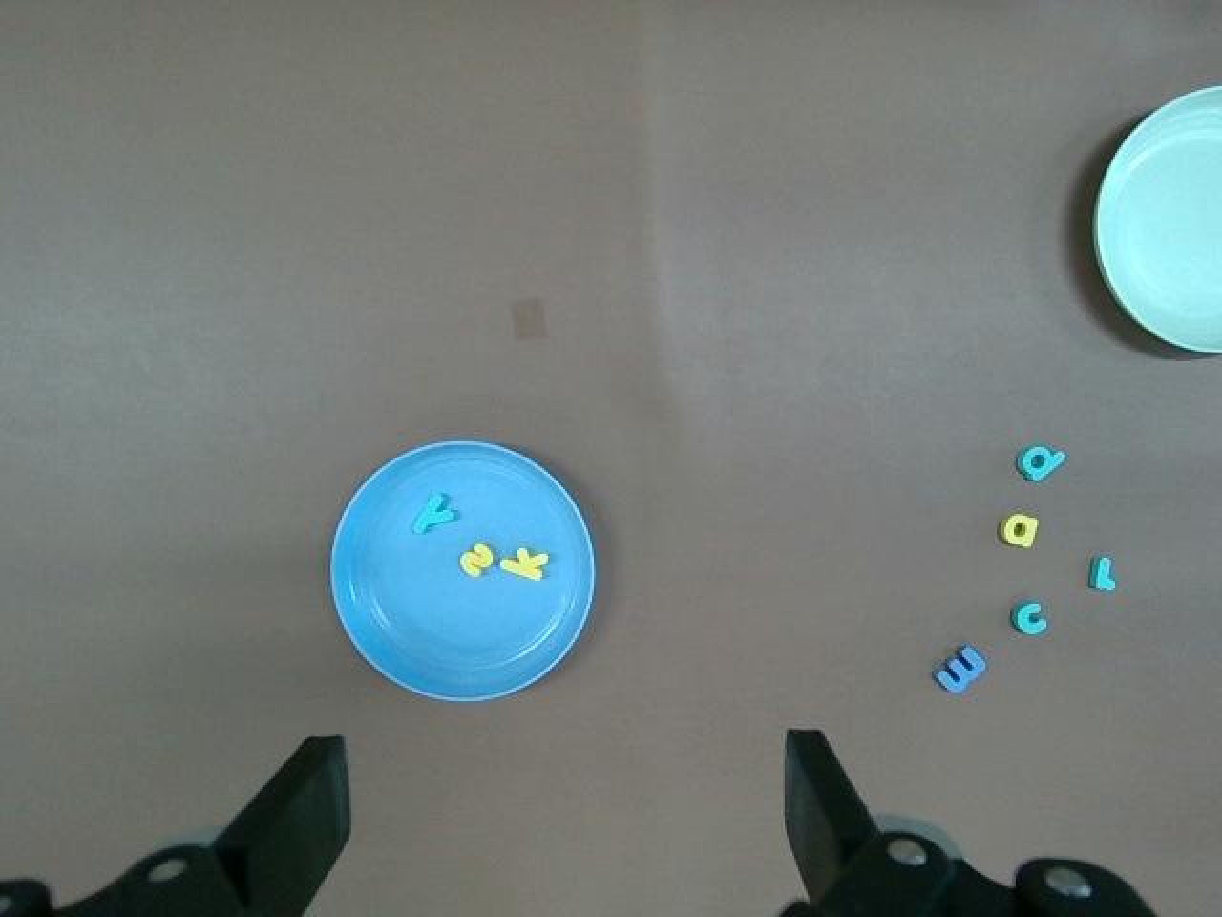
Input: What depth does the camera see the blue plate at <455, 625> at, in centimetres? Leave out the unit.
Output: 58
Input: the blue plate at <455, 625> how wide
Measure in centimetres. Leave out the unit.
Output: 20
